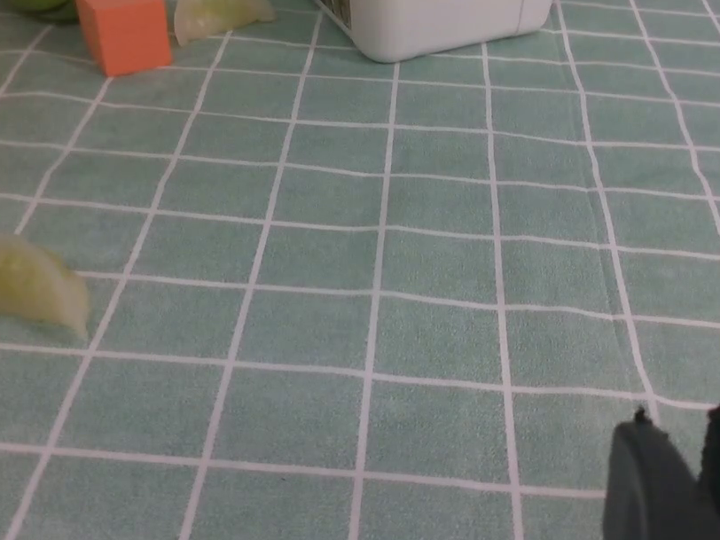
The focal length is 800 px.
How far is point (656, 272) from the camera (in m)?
0.33
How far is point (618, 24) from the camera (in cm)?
49.7
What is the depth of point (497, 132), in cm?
40.1
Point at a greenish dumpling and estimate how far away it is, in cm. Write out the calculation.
Pixel: (8, 281)
Edge pixels: (4, 315), (20, 236)
Span in pixels = √((20 − 4)² + (315 − 236)²) = 81 px
True span ≈ 3.0 cm
Depth = focal length × true span ÷ span in pixels = 800 × 3.0 ÷ 81 = 29.6 cm
